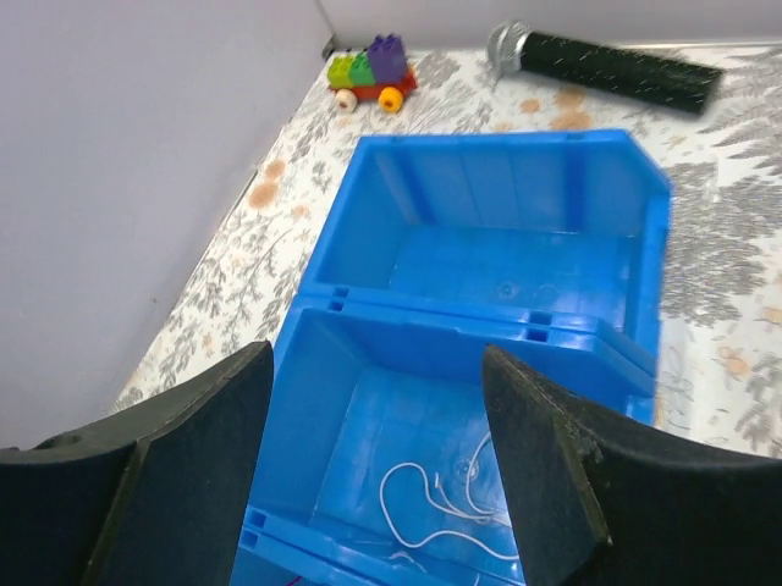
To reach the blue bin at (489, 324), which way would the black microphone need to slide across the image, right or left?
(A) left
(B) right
(A)
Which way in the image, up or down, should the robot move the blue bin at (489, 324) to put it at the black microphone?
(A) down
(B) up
(B)
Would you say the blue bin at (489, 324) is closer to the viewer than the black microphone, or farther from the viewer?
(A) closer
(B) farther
(A)
